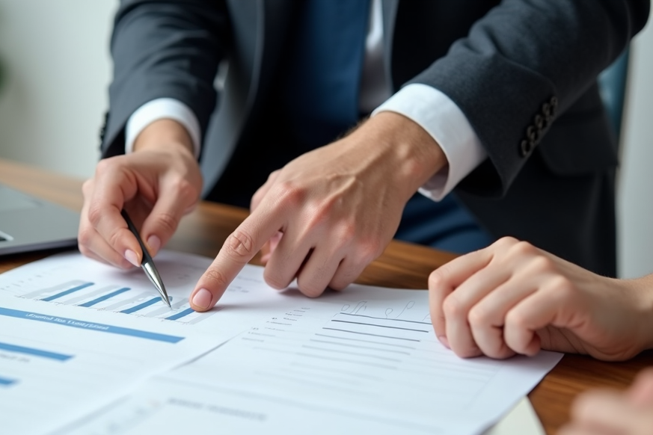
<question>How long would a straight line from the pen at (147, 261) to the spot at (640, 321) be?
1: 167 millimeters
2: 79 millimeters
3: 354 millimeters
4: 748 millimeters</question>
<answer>3: 354 millimeters</answer>
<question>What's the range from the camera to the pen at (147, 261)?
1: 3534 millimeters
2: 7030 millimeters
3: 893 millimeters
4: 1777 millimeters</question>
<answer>3: 893 millimeters</answer>
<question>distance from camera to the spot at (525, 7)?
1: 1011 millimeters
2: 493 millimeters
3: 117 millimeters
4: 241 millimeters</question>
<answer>1: 1011 millimeters</answer>
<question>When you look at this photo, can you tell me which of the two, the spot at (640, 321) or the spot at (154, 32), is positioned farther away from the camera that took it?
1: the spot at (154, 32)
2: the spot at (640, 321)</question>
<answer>1: the spot at (154, 32)</answer>
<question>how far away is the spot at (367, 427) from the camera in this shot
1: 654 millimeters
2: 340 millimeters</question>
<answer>1: 654 millimeters</answer>
